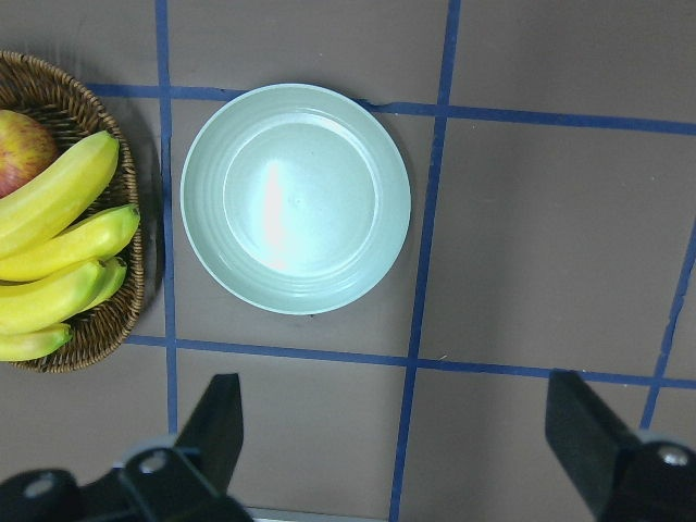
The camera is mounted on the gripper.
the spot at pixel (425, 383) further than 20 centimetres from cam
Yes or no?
yes
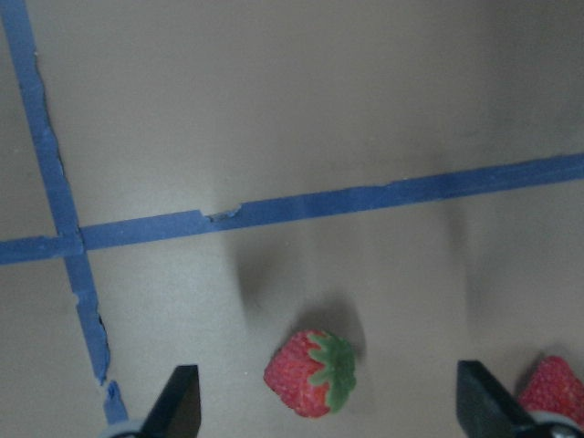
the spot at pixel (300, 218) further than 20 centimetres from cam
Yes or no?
no
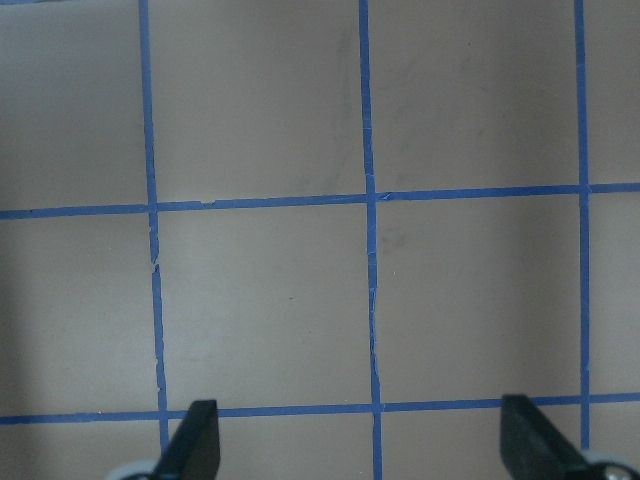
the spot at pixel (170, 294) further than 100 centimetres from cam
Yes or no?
no
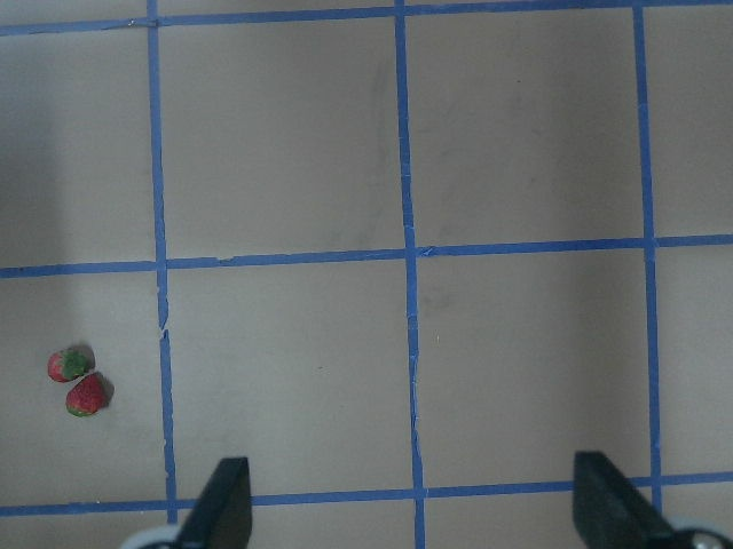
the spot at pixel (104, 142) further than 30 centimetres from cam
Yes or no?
yes
